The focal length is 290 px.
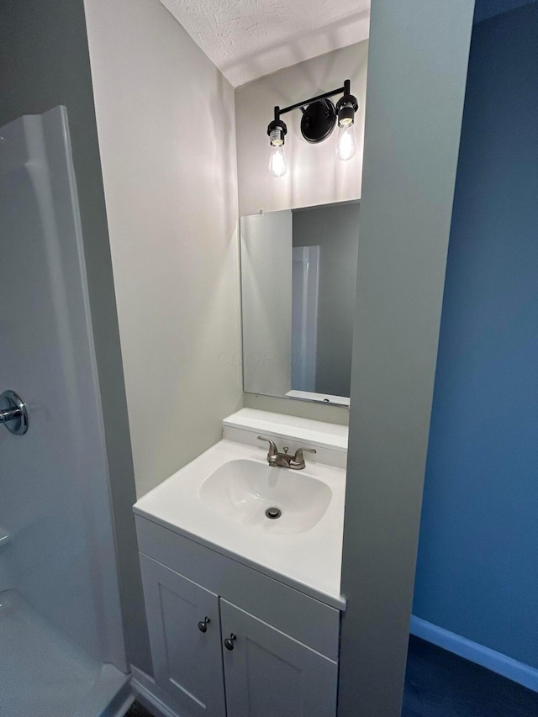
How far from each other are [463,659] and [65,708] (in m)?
1.56

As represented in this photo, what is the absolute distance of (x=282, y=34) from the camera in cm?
98

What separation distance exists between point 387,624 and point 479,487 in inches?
28.9

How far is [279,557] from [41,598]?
1338mm

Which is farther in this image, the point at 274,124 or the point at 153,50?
the point at 274,124

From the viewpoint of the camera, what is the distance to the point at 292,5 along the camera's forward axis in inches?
34.9

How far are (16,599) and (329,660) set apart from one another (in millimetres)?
1657

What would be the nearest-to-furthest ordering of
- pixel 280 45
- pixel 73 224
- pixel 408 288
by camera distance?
pixel 408 288
pixel 73 224
pixel 280 45

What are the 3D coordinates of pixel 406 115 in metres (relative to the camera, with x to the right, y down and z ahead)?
(0.20, -0.36, 0.43)

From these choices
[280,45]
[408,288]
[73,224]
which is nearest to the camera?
[408,288]

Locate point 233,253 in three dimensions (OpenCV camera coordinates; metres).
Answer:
(-0.16, -0.47, 1.31)

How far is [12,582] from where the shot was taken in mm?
1456

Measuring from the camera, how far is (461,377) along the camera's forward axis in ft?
3.53

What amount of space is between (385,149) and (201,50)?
1.05m

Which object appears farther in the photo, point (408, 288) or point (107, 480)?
point (107, 480)

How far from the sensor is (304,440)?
1135 mm

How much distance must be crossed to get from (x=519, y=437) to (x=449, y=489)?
0.32 metres

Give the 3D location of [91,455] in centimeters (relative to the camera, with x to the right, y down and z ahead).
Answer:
(-59, 32, 96)

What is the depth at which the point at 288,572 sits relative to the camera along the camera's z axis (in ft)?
2.28

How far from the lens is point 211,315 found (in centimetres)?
121

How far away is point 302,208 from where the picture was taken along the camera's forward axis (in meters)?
1.18

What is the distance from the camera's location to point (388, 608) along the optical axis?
0.60 meters

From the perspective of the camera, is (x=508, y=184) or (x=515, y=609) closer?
(x=508, y=184)
